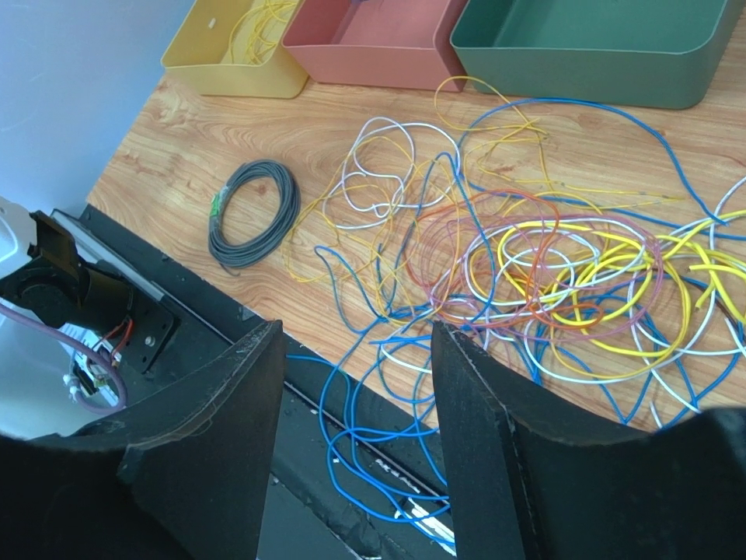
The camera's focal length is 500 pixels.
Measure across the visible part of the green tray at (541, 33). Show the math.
Physical size: about 17.6 cm
Edges: (458, 54), (722, 54)
Size in the image = 722 - 458 = 264 px
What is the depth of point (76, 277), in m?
0.497
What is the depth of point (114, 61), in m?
0.761
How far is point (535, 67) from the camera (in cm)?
37.2
